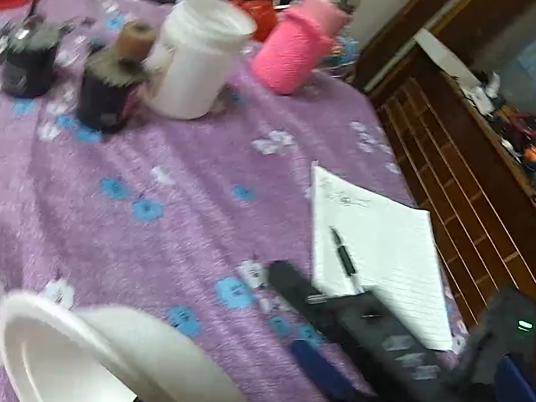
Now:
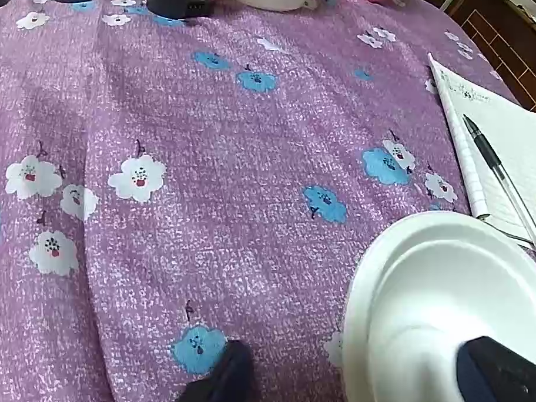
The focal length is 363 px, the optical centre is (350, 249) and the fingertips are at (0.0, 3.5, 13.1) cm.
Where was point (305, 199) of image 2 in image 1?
[169, 317]
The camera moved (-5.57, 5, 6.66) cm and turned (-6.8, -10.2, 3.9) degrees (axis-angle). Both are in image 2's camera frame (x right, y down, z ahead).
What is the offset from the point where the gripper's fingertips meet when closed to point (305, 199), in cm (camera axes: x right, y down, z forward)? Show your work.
Match in image 1: (169, 317)
Lens distortion: too large to triangulate
Estimated depth ≈ 17.2 cm
Right of the camera = (x - centre x) × depth / focal length = (305 - 350) × 17.2 / 363 = -2.1 cm
Down from the camera = (y - centre y) × depth / focal length = (199 - 249) × 17.2 / 363 = -2.4 cm
Offset = (right, down, depth) - fingertips = (-2.1, -2.4, 17.2) - (0.0, 3.5, 13.1) = (-2.1, -5.9, 4.1) cm
Between the fingers? no
